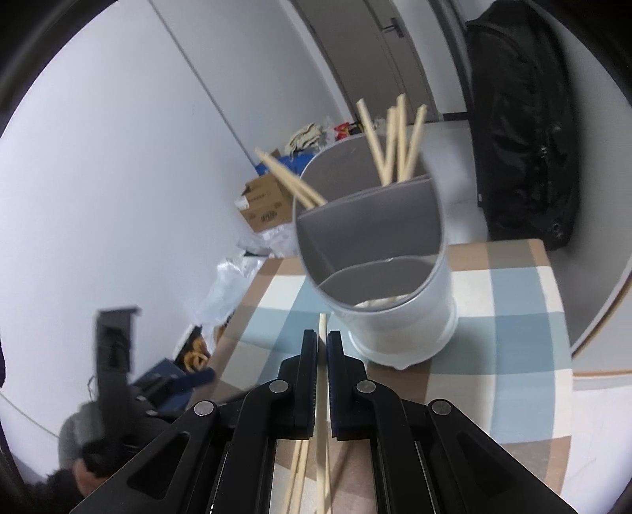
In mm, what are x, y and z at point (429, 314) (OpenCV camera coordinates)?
(76, 29, 160)

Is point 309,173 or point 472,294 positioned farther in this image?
point 472,294

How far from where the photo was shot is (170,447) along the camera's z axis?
0.153 ft

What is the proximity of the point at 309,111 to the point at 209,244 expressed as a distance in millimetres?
1390

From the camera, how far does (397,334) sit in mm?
170

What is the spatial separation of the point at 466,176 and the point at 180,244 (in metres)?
1.451

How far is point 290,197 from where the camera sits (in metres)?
1.107

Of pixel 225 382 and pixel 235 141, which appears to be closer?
pixel 225 382

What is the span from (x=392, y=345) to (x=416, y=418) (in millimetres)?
120

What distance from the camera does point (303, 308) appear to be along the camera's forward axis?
323mm

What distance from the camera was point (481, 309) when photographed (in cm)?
21.1

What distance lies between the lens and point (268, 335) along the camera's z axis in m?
0.313

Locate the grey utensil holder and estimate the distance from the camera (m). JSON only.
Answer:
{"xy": [394, 316], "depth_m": 0.151}

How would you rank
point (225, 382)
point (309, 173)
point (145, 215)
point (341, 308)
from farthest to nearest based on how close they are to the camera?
point (145, 215) → point (225, 382) → point (309, 173) → point (341, 308)

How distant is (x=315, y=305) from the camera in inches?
12.48

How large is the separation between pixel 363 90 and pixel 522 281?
242.5cm

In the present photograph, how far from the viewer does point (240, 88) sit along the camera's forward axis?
1097 mm

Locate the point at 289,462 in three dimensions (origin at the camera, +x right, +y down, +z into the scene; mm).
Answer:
(-32, 182, 184)
